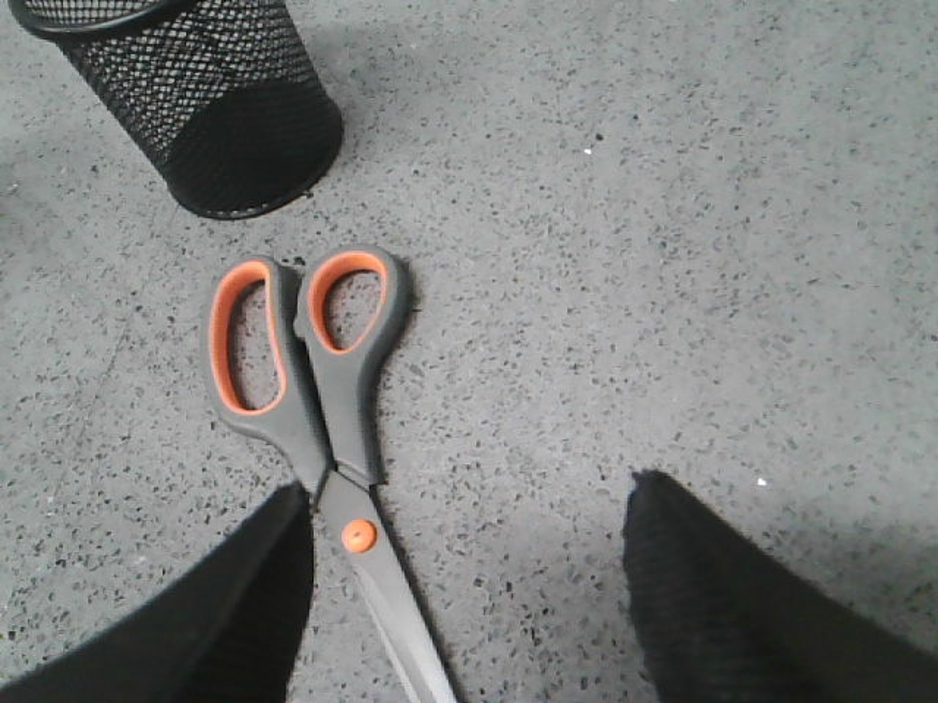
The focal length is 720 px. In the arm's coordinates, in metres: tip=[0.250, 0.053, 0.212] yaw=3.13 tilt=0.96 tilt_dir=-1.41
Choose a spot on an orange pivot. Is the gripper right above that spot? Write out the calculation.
Orange pivot: at (359, 535)
Spot straight below the gripper: (565, 643)
Offset right in the picture ≈ -0.057 m
Offset up in the picture ≈ 0.032 m
Picture right, in the arm's axes = (cos(yaw), sin(yaw)) = (cos(3.13), sin(3.13)) = (-1.000, 0.012)
Picture up, in the arm's axes = (-sin(yaw), cos(yaw)) = (-0.012, -1.000)
Move = offset right * picture right + offset up * picture up = -0.057 * (-1.000, 0.012) + 0.032 * (-0.012, -1.000) = (0.057, -0.033) m
Goal = tip + move = (0.250, 0.053) + (0.057, -0.033) = (0.307, 0.020) m
Distance to move = sqrt(0.057^2 + (-0.033)^2) = 0.066 m
Lined up (within 0.02 m)? 0.066 >= 0.02, so no
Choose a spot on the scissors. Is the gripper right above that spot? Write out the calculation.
Scissors: at (327, 438)
Spot straight below the gripper: (565, 643)
Offset right in the picture ≈ -0.071 m
Offset up in the picture ≈ 0.066 m
Picture right, in the arm's axes = (cos(yaw), sin(yaw)) = (cos(3.13), sin(3.13)) = (-1.000, 0.012)
Picture up, in the arm's axes = (-sin(yaw), cos(yaw)) = (-0.012, -1.000)
Move = offset right * picture right + offset up * picture up = -0.071 * (-1.000, 0.012) + 0.066 * (-0.012, -1.000) = (0.070, -0.067) m
Goal = tip + move = (0.250, 0.053) + (0.070, -0.067) = (0.320, -0.014) m
Distance to move = sqrt(0.070^2 + (-0.067)^2) = 0.097 m
Lined up (within 0.02 m)? 0.097 >= 0.02, so no
